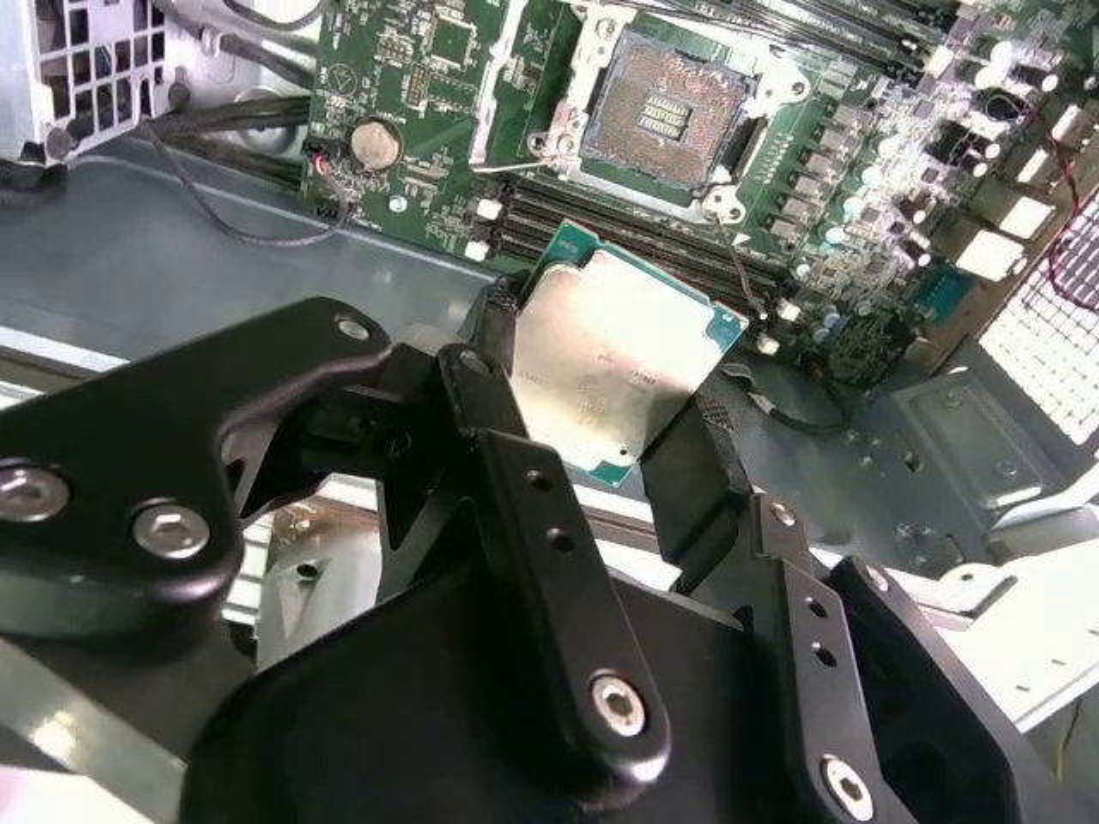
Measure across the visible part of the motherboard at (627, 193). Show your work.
True size: about 30.1 cm
Endpoints: (347, 193), (1053, 193)
Apparent size = 1053 - 347 = 706 px
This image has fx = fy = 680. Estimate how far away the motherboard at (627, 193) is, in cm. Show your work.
Distance from the camera = focal length * true size / apparent size = 680 * 30.1 / 706 = 29.0 cm
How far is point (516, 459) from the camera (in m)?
0.091
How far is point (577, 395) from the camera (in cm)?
15.4
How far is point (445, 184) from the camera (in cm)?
30.5
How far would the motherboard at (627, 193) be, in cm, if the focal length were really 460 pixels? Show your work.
Distance from the camera = focal length * true size / apparent size = 460 * 30.1 / 706 = 19.6 cm
